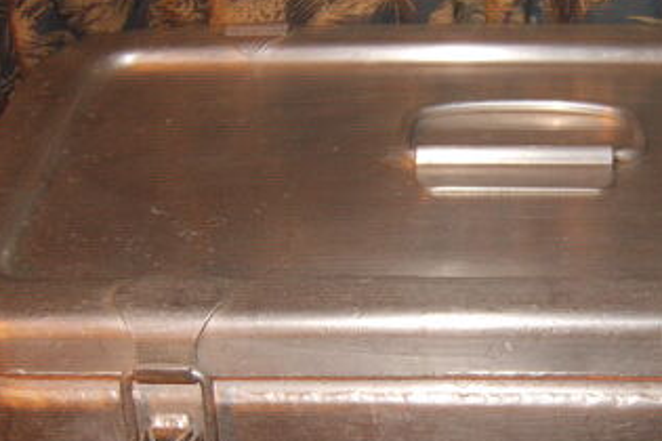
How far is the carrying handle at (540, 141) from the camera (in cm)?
68.4
